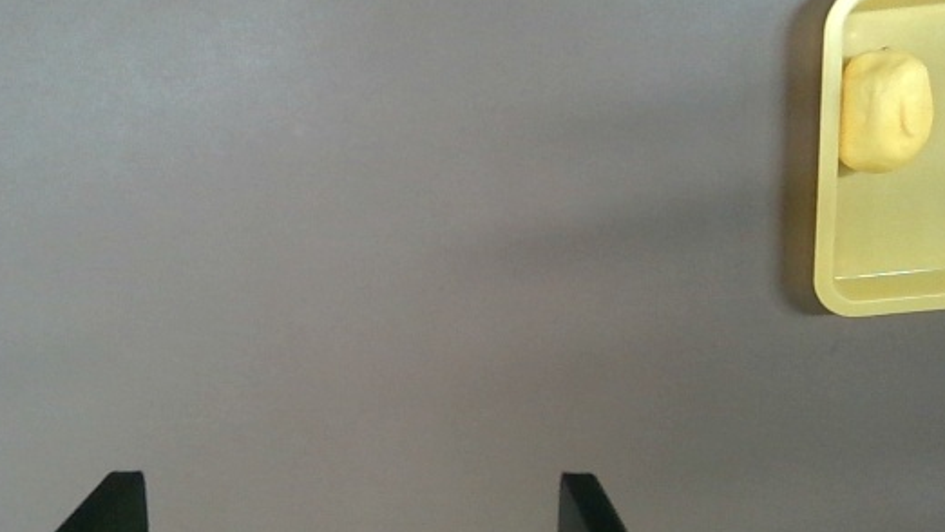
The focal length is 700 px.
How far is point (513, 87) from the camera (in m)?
0.55
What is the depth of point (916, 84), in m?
0.49
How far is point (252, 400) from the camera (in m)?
0.61
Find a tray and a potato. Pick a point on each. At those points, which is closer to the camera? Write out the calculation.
Tray: at (900, 237), depth ~ 56.3 cm
Potato: at (886, 111), depth ~ 49.9 cm
Compare the depths: 49.9 < 56.3
Closer: potato
